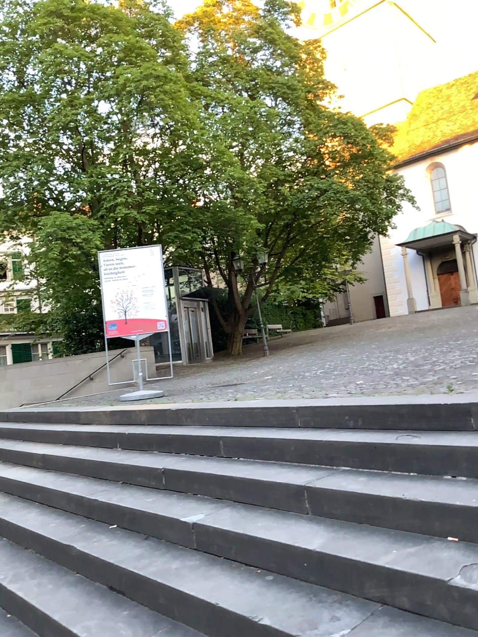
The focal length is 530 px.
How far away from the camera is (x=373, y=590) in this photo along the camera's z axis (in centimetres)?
196

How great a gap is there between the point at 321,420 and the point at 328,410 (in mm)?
87

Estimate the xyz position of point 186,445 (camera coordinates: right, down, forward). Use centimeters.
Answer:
(-39, 102, 405)

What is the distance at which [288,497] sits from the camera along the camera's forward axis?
2705mm

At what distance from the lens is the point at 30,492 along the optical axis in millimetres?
4336

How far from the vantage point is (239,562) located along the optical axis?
98.3 inches

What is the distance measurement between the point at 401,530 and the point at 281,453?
1.13 metres

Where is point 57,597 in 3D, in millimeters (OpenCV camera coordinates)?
(-950, 1503, 2783)

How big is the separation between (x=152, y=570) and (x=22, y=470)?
260cm

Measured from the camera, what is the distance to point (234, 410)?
417 cm

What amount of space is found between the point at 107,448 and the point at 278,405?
180cm

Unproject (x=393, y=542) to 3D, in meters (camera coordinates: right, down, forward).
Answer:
(0.62, 0.92, 2.12)

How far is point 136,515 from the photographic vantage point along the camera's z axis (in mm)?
3229

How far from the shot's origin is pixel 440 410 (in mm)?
2758

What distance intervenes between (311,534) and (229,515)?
0.60 meters

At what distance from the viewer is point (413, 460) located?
8.39 feet

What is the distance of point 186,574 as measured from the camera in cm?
245
